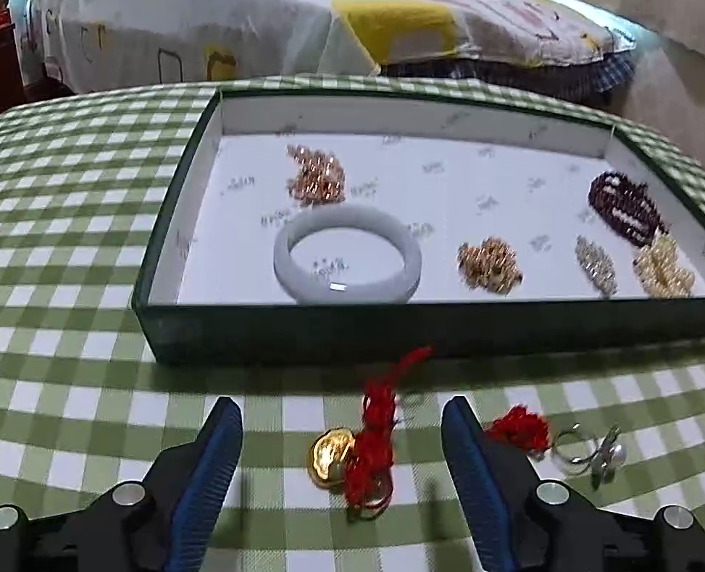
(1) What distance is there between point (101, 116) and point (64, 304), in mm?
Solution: Roughly 232 mm.
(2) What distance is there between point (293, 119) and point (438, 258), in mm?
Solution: Roughly 161 mm.
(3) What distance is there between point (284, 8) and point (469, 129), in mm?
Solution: Roughly 327 mm.
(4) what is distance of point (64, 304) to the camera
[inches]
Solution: Roughly 7.1 in.
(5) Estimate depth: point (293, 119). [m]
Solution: Roughly 0.309 m.
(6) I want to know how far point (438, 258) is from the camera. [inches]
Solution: Roughly 8.9 in.
